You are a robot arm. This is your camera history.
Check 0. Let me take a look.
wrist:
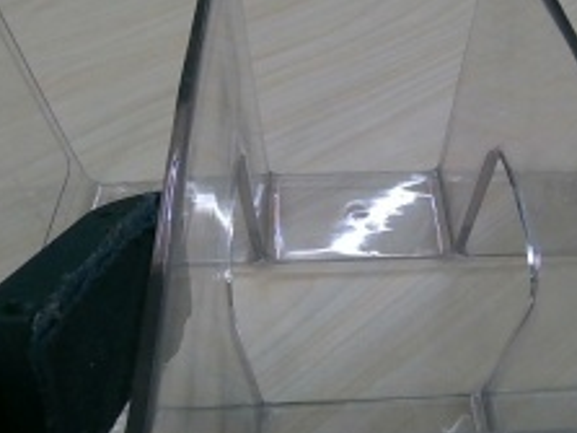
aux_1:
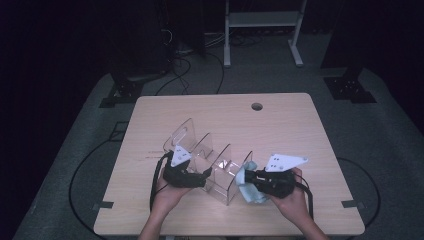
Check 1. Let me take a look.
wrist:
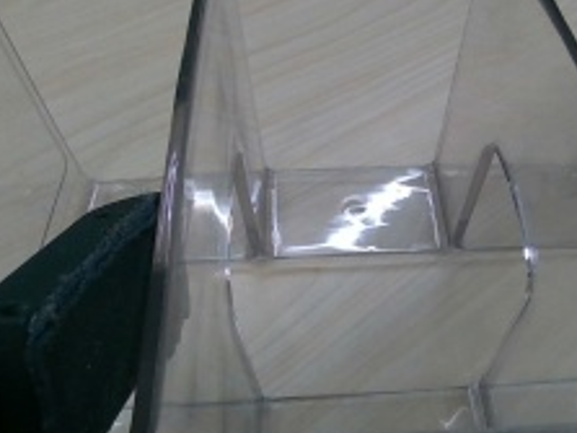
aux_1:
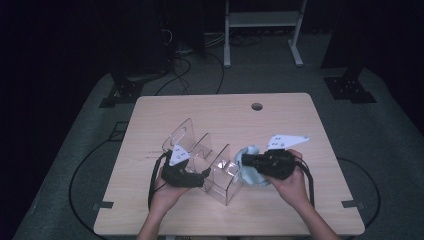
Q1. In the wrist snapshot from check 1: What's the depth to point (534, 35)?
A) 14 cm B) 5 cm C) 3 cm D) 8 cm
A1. A)

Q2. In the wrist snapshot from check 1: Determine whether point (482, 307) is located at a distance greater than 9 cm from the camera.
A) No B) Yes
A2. B)

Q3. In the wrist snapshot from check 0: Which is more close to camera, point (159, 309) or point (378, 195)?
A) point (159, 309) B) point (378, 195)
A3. A)

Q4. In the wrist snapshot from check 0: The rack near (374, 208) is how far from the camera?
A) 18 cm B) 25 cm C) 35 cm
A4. B)

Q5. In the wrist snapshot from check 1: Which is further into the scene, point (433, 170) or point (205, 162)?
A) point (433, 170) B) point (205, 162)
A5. A)

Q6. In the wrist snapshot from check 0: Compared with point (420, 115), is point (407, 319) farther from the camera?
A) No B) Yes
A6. A)

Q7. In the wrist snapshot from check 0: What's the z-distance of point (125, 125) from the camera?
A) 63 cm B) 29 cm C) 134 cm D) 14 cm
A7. B)

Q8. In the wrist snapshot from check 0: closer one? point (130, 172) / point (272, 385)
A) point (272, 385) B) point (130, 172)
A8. A)

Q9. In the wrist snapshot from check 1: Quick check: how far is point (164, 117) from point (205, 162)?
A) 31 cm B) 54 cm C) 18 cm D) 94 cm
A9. C)

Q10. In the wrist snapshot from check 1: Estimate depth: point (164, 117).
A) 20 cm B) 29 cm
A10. B)

